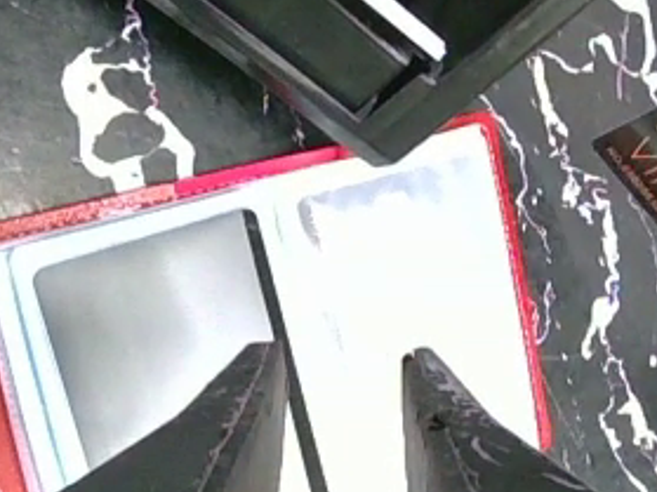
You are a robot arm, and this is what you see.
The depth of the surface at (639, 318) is 302 mm.
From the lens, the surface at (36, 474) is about 195 mm away.
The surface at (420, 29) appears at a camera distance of 178 mm.
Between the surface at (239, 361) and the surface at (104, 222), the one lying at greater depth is the surface at (104, 222).
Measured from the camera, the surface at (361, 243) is 233 mm away.
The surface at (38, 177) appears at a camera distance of 204 mm.
